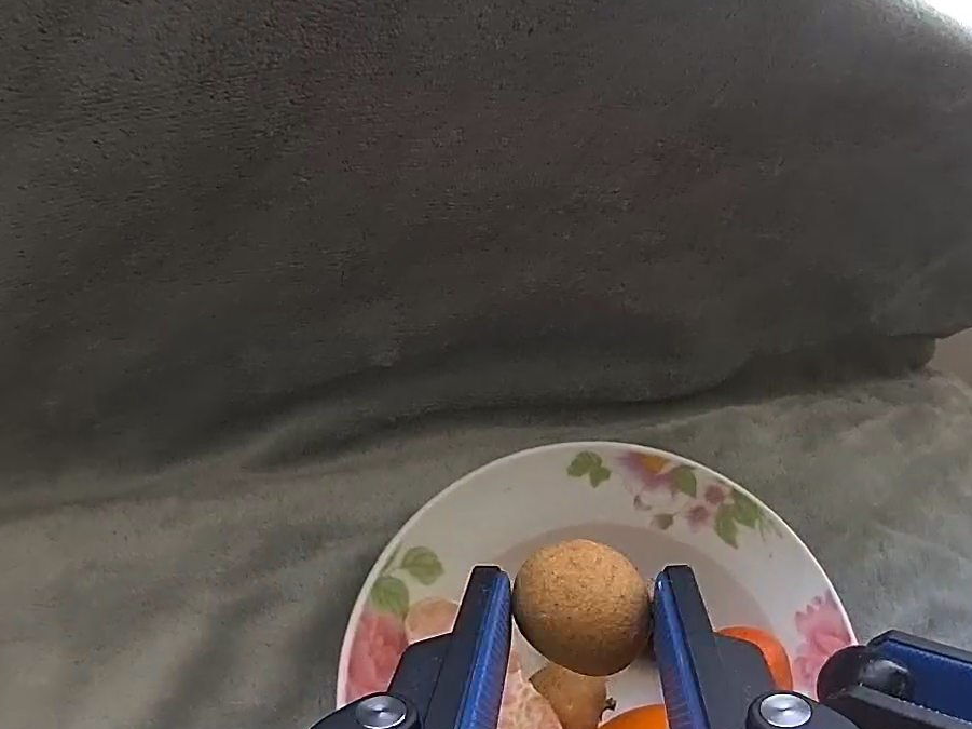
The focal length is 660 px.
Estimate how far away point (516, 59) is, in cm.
13.8
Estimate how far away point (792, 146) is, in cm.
19.2
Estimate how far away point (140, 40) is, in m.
0.094
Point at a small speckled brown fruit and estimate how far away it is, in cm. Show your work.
Position in the image: (580, 601)
Opposite edges: (558, 664), (606, 545)
Size in the image = sqrt((606 - 558)**2 + (664 - 545)**2) = 128 px
Physical size ~ 2.4 cm
Distance from the camera = focal length * physical size / size in the image = 660 * 2.4 / 128 = 12.4 cm
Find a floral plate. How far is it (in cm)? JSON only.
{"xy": [658, 508], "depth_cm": 22.9}
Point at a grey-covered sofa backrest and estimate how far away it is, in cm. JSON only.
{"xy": [215, 98], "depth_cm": 11.5}
